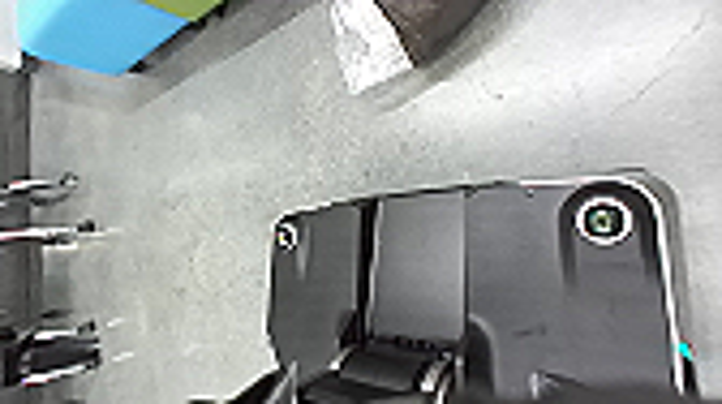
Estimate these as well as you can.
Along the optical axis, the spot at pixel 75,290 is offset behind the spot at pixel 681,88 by 1443 millimeters.
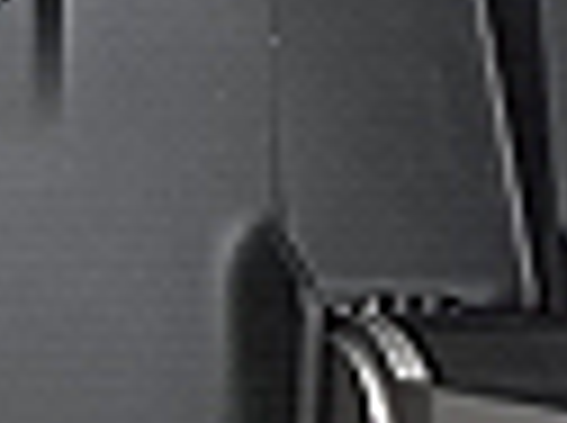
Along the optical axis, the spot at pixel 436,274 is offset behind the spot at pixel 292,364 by 111 millimeters.
